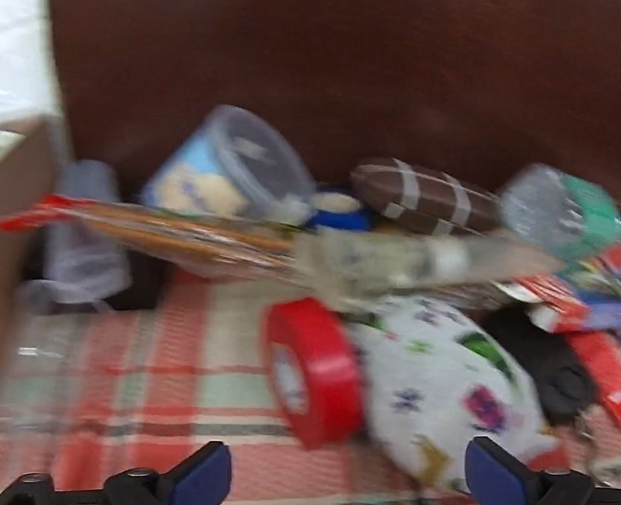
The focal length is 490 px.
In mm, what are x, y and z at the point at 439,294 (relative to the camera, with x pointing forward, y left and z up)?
(231, -63, -20)

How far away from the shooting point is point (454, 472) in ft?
0.563

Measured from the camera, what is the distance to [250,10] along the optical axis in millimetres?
311

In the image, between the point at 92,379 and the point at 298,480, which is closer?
the point at 298,480

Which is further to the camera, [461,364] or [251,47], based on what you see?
[251,47]

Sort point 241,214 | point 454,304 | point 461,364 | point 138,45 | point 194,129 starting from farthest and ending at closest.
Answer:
point 194,129, point 138,45, point 241,214, point 454,304, point 461,364

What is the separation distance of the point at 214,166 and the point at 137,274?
0.086 metres

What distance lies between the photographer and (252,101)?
13.69 inches

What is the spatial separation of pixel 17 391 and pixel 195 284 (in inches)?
5.45

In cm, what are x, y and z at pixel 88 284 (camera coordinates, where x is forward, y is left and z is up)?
(24.9, 12.4, -1.4)

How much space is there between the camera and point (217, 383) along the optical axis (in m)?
0.253

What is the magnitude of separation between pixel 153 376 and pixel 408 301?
0.146 metres

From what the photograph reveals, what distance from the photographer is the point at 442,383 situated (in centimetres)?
18.5

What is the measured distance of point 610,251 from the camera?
14.58 inches

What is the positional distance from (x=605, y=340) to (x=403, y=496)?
17.4cm

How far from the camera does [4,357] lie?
259 millimetres

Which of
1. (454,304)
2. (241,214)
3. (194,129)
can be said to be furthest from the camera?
(194,129)

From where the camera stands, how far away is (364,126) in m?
0.360

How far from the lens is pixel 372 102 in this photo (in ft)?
1.150

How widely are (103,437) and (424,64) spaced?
321 millimetres

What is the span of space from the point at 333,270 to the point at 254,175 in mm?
91

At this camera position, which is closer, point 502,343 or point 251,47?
point 502,343

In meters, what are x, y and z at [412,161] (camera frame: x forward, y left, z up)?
(0.377, -0.080, 0.074)
